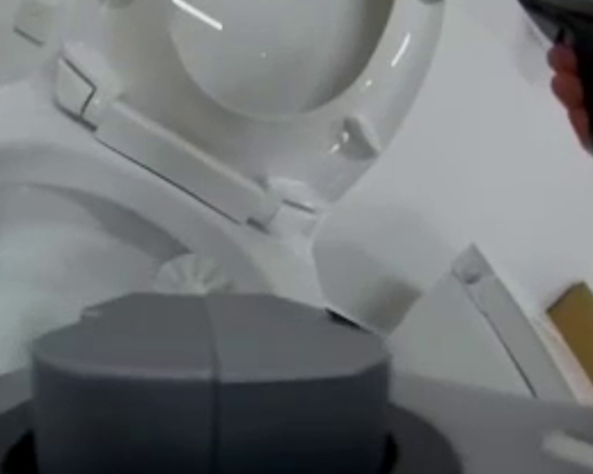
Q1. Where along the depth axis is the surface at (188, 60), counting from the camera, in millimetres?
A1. 325

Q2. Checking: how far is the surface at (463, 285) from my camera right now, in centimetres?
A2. 75.5

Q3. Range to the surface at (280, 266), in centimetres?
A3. 35.1

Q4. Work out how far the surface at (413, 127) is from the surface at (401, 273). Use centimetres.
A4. 42.1

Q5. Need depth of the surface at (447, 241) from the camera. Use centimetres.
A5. 99.4

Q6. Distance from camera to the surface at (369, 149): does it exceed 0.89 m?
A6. no

